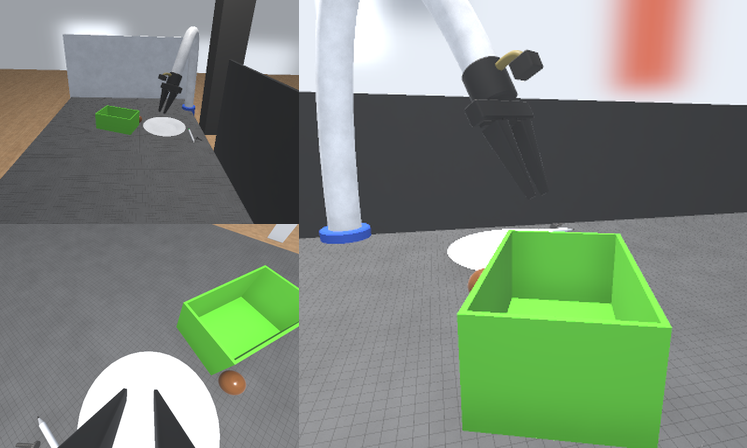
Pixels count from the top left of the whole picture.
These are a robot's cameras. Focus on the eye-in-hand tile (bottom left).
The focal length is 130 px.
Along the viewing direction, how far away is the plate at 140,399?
~9.7 inches
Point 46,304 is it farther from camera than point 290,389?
yes
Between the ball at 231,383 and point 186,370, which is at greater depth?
point 186,370
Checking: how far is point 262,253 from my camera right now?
~16.7 inches
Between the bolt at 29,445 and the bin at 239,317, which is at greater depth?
the bin
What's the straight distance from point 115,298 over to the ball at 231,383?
~13.0 inches
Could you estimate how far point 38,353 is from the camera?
~11.8 inches
